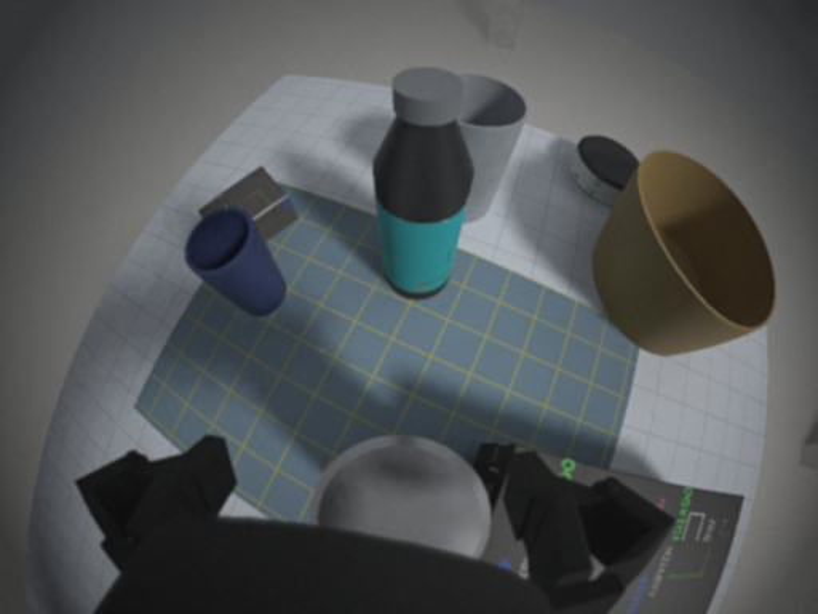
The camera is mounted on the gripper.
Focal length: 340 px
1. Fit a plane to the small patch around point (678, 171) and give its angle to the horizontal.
around 87°
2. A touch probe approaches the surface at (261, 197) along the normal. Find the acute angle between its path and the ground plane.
around 90°
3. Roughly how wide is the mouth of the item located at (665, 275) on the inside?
around 16.1 cm
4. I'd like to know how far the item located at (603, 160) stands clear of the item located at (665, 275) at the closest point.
around 1.2 cm
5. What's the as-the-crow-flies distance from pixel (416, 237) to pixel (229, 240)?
around 14.4 cm
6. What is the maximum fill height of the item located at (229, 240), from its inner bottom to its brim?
around 7.7 cm
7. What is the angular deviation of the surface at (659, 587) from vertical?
around 90°
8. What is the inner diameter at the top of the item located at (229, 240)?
around 4.6 cm
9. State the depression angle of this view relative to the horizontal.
around 68°
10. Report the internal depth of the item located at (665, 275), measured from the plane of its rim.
around 9.4 cm
